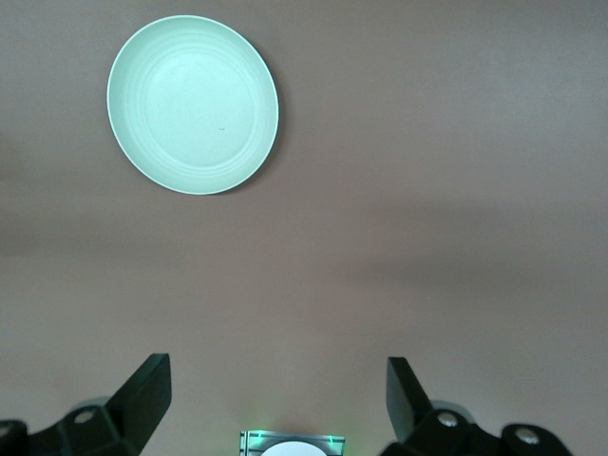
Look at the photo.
Are my fingertips within 20 cm of the mint green plate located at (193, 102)?
No
